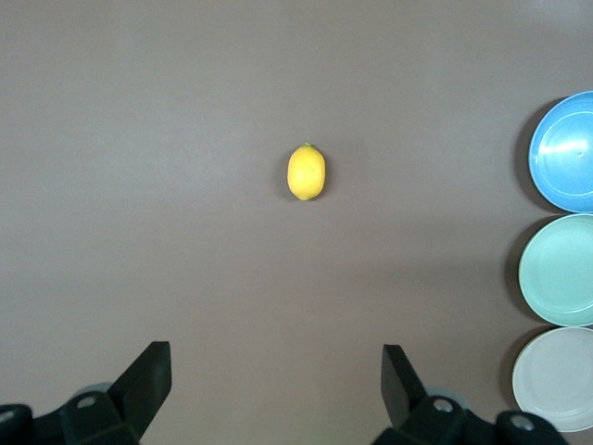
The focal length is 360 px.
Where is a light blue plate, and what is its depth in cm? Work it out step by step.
Location: (561, 150)
Edges: (561, 102), (561, 208)
Size in the image = 208 - 102 = 106 px
Real size ≈ 17.3 cm
Distance from the camera = focal length * real size / size in the image = 360 * 17.3 / 106 = 58.8 cm
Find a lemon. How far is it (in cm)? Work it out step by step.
Location: (306, 176)
Edges: (306, 144), (306, 199)
Size in the image = 199 - 144 = 55 px
Real size ≈ 9.0 cm
Distance from the camera = focal length * real size / size in the image = 360 * 9.0 / 55 = 58.9 cm
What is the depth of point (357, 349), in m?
0.655
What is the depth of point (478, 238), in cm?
62.8
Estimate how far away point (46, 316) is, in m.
0.660
